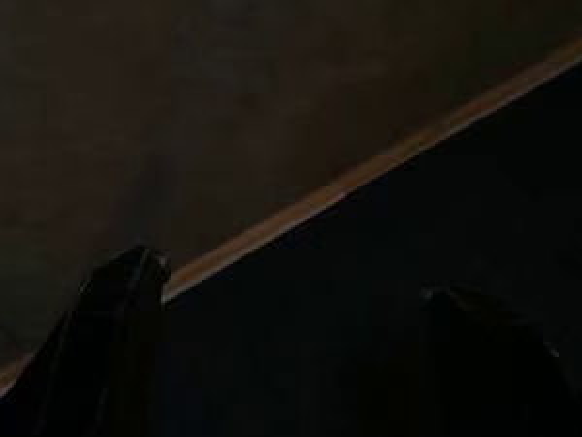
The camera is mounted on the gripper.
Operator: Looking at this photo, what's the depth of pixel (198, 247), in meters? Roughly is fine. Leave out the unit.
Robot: 0.77
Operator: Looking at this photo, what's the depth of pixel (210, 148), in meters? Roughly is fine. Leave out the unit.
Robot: 0.63
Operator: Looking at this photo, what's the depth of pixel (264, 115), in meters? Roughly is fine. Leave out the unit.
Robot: 0.63
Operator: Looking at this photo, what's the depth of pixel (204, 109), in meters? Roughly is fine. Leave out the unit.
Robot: 0.57
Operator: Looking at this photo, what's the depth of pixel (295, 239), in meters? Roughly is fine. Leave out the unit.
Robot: 0.79
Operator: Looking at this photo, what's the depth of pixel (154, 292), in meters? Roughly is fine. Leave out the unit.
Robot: 0.10
